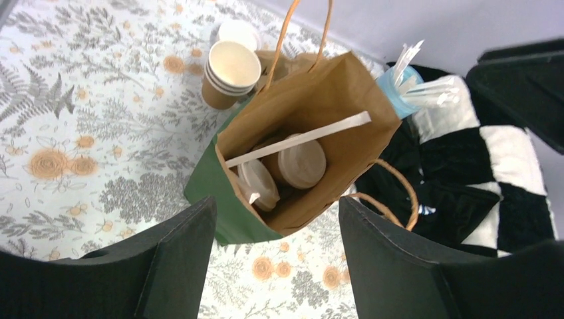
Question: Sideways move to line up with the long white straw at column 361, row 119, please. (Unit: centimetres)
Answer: Roughly 9.5 cm to the right for the long white straw at column 361, row 119.

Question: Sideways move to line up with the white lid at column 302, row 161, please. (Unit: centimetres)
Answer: Roughly 3.1 cm to the right for the white lid at column 302, row 161.

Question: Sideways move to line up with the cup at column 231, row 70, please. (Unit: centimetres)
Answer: Roughly 8.1 cm to the left for the cup at column 231, row 70.

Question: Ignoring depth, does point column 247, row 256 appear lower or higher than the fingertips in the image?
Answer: In the image, point column 247, row 256 appears lower than the fingertips.

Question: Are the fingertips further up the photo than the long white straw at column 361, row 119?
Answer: No.

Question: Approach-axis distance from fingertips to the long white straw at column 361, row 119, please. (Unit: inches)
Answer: 6.9 in from the fingertips.

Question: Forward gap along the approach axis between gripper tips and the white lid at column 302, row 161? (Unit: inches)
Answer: 8.1 in ahead.

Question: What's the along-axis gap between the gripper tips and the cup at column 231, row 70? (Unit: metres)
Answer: About 0.324 m along the axis.

